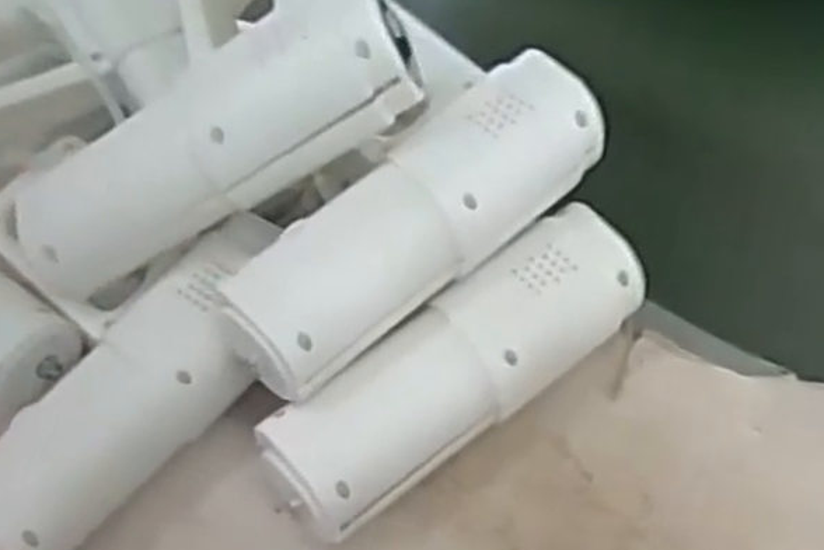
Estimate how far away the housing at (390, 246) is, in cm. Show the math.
Edges: (244, 357), (585, 87)
Physical size ≈ 21.0 cm
Size in pixels = √((585 − 244)² + (357 − 87)²) = 435 px
Focal length ≈ 1030 px
Depth = focal length × physical size ÷ size in pixels = 1030 × 21.0 ÷ 435 = 49.7 cm
